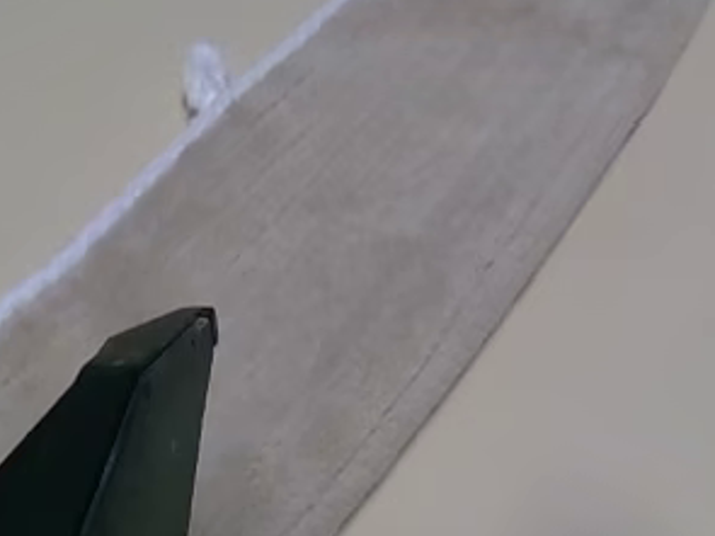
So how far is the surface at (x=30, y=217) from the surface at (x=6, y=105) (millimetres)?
61 mm

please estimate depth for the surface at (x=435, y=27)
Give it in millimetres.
341 mm

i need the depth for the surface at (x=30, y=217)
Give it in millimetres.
288 mm

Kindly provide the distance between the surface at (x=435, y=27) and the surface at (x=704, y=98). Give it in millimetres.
97 mm

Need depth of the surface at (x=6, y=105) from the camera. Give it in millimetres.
328 mm

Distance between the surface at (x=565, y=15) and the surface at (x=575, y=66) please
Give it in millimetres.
33 mm

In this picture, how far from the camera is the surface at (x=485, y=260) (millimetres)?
260 mm

